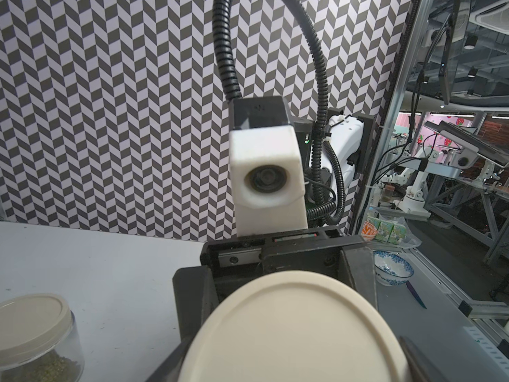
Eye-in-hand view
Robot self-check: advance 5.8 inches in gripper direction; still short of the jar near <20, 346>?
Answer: No.
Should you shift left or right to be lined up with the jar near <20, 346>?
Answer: left
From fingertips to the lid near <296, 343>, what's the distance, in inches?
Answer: 0.9
